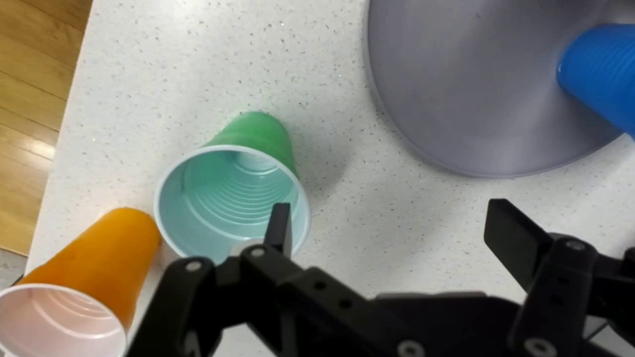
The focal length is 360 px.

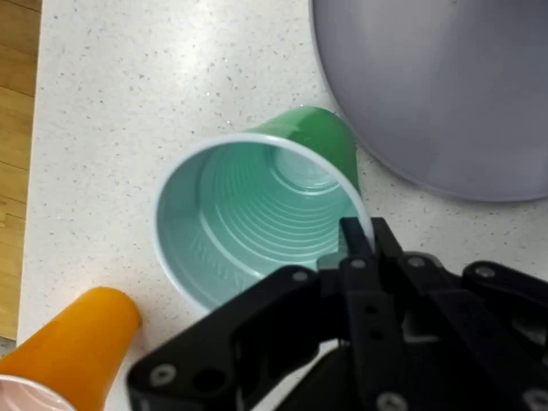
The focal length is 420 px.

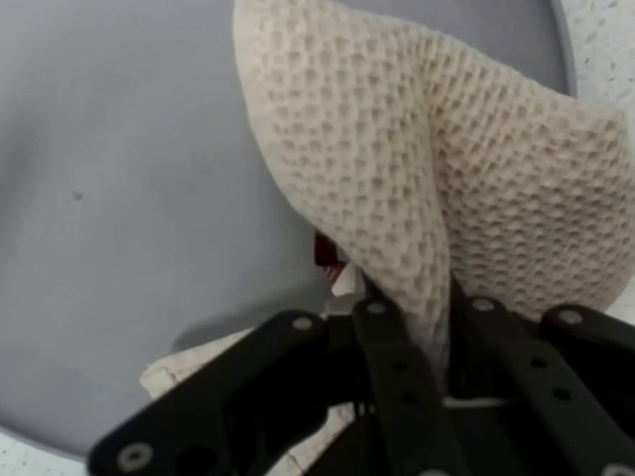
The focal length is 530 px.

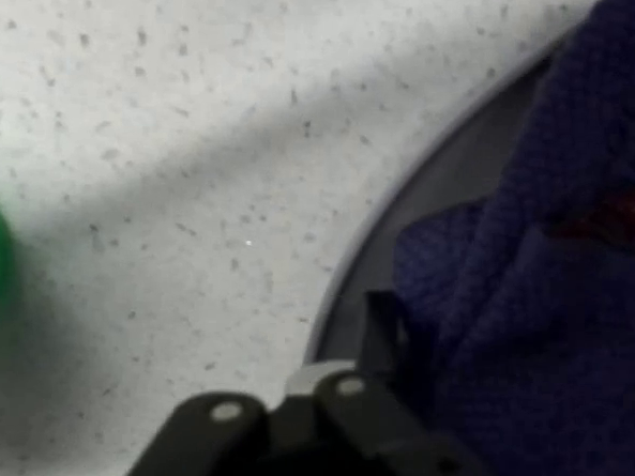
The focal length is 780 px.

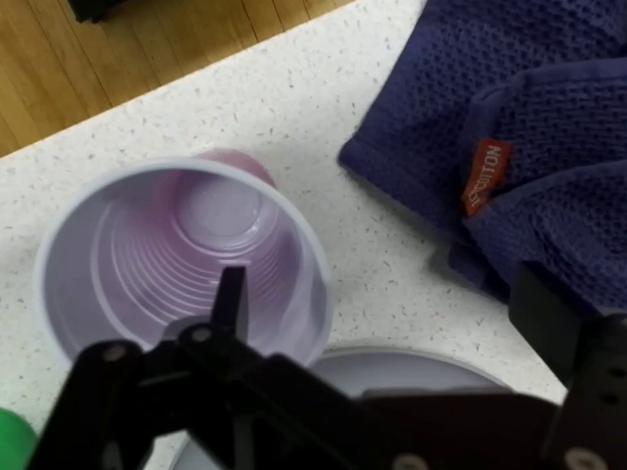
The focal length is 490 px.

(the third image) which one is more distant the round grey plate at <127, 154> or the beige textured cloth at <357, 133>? It's the round grey plate.
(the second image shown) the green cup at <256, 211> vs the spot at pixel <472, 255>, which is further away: The spot at pixel <472, 255>, by depth.
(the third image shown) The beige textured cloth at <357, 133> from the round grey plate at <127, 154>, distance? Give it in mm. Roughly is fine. About 97mm.
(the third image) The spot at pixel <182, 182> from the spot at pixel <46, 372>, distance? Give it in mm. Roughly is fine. My estimate is 105mm.
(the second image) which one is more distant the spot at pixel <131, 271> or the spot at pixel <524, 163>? The spot at pixel <131, 271> is farther.
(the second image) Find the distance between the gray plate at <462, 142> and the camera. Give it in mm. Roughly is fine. Somewhere near 285mm.
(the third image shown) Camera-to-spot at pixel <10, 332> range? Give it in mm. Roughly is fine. Depth: 211mm.
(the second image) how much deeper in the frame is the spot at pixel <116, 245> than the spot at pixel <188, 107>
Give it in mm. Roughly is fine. Close to 53mm.
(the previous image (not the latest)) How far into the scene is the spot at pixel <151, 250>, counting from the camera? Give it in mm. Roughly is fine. The camera is 204mm from the spot at pixel <151, 250>.
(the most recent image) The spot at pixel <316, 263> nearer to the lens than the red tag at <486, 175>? Yes.
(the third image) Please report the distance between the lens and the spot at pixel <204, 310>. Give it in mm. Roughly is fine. Looks like 215mm.
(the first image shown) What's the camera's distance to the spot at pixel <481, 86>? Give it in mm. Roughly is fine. Close to 303mm.
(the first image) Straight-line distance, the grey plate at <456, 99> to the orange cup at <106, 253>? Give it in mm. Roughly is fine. roughly 311mm
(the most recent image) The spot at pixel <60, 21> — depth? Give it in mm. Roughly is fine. Its depth is about 1009mm.
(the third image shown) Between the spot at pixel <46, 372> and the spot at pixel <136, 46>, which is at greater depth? The spot at pixel <46, 372> is the farther one.
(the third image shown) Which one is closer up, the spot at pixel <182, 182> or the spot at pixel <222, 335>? Should be the spot at pixel <182, 182>.
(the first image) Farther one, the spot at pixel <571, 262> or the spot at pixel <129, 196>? The spot at pixel <129, 196> is more distant.
